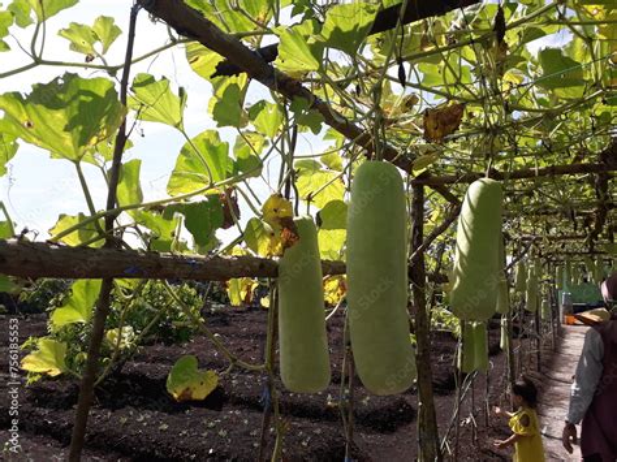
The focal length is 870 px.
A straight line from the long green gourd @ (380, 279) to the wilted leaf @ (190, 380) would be 1.8 ft long.
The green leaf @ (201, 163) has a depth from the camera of 6.3 ft.
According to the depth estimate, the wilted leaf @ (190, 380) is 6.5 ft from the camera.
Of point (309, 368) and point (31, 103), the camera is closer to point (31, 103).
